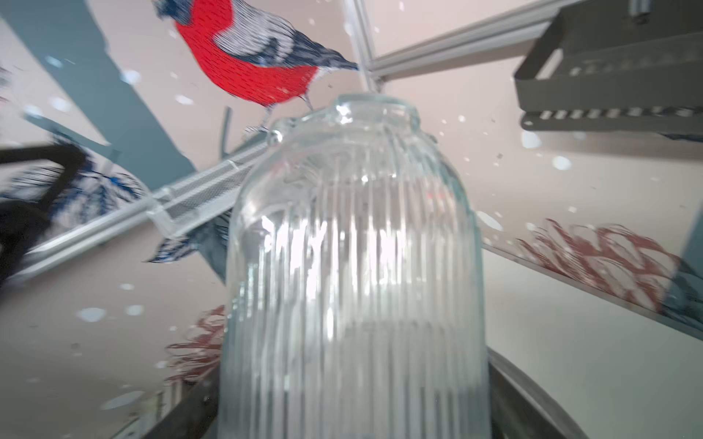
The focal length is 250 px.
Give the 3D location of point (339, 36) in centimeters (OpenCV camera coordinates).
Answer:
(-3.2, -39.7, 58.1)

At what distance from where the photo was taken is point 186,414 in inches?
2.84

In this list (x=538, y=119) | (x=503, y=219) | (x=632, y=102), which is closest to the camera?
(x=632, y=102)

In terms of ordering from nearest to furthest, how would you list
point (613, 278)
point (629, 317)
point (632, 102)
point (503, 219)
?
point (632, 102), point (629, 317), point (613, 278), point (503, 219)

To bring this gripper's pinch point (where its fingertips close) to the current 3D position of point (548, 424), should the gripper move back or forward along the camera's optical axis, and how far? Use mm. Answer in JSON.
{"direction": "back", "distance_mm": 36}

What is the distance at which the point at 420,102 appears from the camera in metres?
0.576

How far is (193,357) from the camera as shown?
59.0 centimetres

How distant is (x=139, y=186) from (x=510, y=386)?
595mm

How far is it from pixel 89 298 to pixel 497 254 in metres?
0.849

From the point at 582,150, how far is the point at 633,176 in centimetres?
6.9

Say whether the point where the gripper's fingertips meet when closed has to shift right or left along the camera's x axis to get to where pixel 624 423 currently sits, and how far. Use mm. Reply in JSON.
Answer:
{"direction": "right", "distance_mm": 334}

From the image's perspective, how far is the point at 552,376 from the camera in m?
0.361

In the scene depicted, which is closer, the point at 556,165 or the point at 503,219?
the point at 556,165

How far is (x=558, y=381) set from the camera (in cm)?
35.5

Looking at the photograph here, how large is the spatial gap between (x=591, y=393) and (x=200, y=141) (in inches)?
29.24

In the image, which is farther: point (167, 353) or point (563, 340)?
point (167, 353)

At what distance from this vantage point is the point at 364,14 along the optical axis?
565 mm

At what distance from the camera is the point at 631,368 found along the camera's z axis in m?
0.340

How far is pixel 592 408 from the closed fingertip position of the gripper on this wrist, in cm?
42.9

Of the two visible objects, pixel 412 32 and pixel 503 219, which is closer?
pixel 412 32

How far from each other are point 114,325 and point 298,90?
595 millimetres

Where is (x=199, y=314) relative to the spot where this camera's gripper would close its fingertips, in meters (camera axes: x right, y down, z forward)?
(-0.358, 0.160, 0.476)

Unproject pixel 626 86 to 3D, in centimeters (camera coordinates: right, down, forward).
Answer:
(21.9, -9.7, 19.6)

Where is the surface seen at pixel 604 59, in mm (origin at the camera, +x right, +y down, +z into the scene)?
(283, -165, 275)

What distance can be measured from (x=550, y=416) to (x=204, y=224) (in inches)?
23.63

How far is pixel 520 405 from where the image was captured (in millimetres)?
67

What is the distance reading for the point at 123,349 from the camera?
511mm
